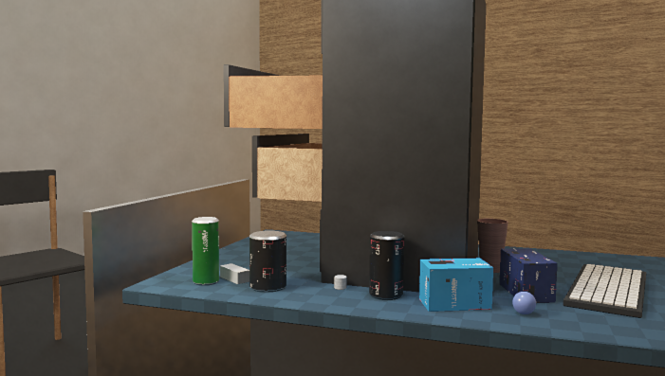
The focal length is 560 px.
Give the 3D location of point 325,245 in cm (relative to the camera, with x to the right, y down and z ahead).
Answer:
(-1.3, 11.9, 115.8)

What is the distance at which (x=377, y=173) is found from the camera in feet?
3.630

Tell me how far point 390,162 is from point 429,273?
237 millimetres

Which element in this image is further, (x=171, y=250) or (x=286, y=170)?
(x=171, y=250)

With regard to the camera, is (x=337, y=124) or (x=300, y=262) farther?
(x=300, y=262)

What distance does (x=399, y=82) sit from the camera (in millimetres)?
1072

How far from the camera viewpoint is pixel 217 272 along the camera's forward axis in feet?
3.810

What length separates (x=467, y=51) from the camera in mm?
1026

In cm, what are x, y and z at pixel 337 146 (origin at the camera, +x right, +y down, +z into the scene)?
(1.0, -8.5, 112.6)

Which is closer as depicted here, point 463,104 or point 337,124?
point 463,104

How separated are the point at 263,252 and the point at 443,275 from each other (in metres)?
0.349

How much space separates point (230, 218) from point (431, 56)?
0.846 metres

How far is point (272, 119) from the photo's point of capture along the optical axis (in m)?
1.191

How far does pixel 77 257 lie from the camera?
103.84 inches

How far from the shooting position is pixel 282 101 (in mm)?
1180

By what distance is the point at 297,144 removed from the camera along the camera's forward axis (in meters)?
1.404

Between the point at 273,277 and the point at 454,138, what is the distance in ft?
1.453
